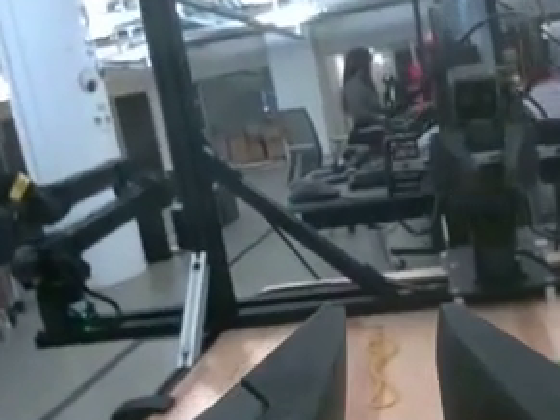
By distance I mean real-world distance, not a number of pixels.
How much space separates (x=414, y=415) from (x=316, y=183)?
1.042m

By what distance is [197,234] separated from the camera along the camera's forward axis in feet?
2.669

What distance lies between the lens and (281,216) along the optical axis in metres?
0.820

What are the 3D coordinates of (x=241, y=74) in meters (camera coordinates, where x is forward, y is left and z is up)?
(4.627, 0.268, 0.988)

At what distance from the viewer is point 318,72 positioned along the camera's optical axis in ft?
14.879

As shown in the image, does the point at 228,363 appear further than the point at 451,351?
Yes

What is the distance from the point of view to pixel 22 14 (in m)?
4.275

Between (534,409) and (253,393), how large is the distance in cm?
3.1

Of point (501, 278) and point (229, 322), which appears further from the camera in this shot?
point (229, 322)

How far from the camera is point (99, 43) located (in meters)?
4.815

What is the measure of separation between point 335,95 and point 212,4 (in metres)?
1.106

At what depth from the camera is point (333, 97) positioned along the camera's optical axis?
4.582 m

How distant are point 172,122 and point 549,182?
452mm

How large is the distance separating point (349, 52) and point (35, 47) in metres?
2.092

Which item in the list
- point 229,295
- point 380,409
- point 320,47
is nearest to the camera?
point 380,409

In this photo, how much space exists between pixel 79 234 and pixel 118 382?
0.679ft

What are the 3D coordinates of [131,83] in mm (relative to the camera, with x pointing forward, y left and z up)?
(4855, 1105, 950)

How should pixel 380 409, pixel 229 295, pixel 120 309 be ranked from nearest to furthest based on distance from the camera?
pixel 380 409 → pixel 229 295 → pixel 120 309

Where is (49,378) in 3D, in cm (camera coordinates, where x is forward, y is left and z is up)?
(88.2, 31.5, -23.2)

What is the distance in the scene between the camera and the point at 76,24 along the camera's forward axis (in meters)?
4.434

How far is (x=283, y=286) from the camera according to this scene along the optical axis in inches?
36.78

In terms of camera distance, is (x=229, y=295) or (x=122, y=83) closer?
(x=229, y=295)

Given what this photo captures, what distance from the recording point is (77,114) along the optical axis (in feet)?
14.596
